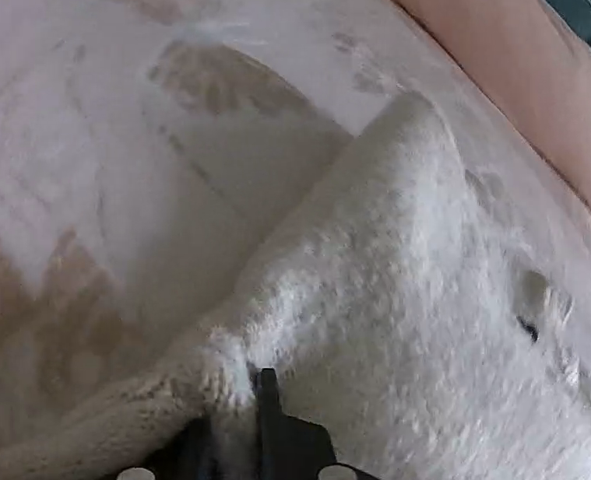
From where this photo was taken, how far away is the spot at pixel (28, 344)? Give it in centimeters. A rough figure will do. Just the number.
10
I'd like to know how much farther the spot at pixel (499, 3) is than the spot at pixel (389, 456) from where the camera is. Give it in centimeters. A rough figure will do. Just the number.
40
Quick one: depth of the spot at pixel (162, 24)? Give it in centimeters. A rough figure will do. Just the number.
20
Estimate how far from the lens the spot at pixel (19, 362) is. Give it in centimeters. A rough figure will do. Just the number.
9
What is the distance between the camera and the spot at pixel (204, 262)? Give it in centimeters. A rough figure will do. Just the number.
15
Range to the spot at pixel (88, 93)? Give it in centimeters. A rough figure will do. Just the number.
15
